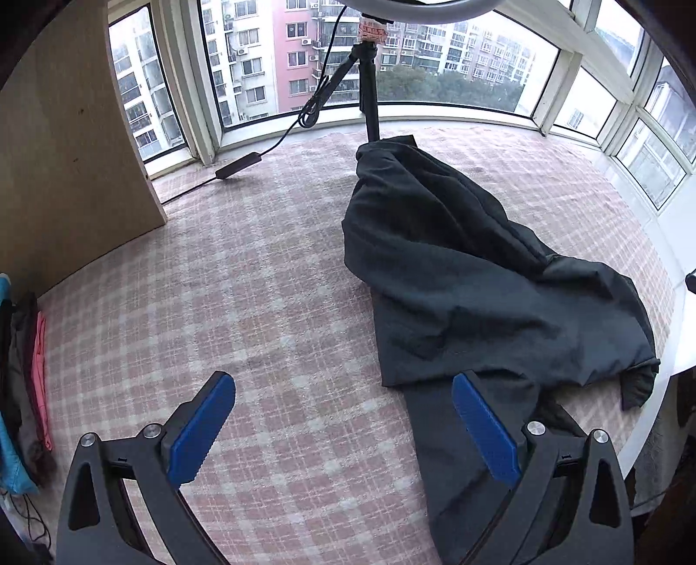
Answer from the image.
[request] distance camera the surface at (x=392, y=450)
Report lengths in centimetres.
[reply] 19.6 centimetres
[request] In this picture, how far from the camera is the surface at (x=446, y=466)? Report lengths in centimetres.
[reply] 17.7 centimetres
[request] Distance between the surface at (x=320, y=158) and the surface at (x=235, y=278) please
Report lengths in centimetres.
[reply] 22.6 centimetres
[request] How far is the surface at (x=178, y=277) from me, looking through this camera? Report lengths in centimetres.
[reply] 26.3 centimetres
[request] How far does the camera sit from the surface at (x=249, y=262)? Report lengths in centimetres.
[reply] 27.6 centimetres
[request] What's the extra depth of the surface at (x=320, y=158) beyond the surface at (x=235, y=278)? Report lengths in centimetres.
[reply] 10.1 centimetres
[request] If I'm looking through this camera, how far away is the surface at (x=543, y=160)? Report lengths in centimetres.
[reply] 46.2 centimetres
[request] How distant is the surface at (x=392, y=450) from the surface at (x=178, y=277)? Report lengths in centimetres.
[reply] 28.4 centimetres
